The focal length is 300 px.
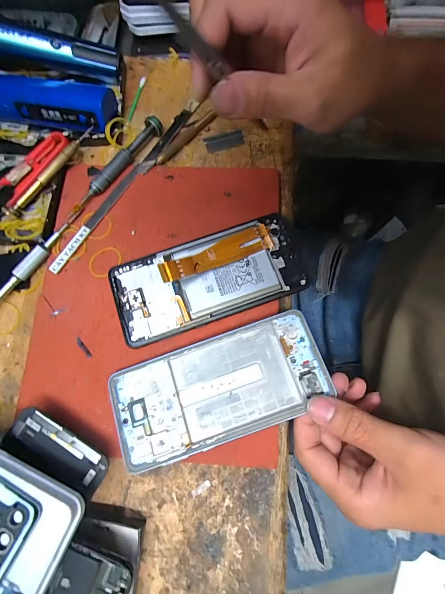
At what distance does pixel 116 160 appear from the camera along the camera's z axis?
27.5cm

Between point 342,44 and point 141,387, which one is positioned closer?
point 342,44

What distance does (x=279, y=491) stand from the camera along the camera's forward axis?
219 mm

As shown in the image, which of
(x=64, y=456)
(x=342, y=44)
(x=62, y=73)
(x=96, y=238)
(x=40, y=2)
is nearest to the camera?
(x=342, y=44)

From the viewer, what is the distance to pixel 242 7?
151 mm

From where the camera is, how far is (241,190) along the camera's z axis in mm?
280

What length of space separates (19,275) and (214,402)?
0.193 m

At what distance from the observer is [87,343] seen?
0.245m

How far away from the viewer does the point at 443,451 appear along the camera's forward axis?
6.99 inches

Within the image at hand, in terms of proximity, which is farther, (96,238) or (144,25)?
(144,25)

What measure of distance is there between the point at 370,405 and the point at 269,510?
4.25 inches

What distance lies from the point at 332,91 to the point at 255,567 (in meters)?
0.312

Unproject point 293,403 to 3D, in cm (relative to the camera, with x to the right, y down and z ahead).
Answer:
(5.1, 7.6, 21.5)

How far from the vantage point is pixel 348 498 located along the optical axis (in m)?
0.187

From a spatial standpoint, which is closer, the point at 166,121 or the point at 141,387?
the point at 141,387

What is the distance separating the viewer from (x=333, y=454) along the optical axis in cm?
21.5

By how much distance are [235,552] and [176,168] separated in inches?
12.46

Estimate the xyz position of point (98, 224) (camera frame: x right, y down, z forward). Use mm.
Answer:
(-112, -66, 270)

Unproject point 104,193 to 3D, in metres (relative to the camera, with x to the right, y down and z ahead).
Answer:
(-0.109, -0.096, 0.278)

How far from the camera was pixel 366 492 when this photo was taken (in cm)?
18.5

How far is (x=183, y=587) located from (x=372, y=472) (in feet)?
0.494

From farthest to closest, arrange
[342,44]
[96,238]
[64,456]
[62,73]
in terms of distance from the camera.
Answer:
[62,73]
[96,238]
[64,456]
[342,44]

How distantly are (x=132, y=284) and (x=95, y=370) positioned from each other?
0.076 meters
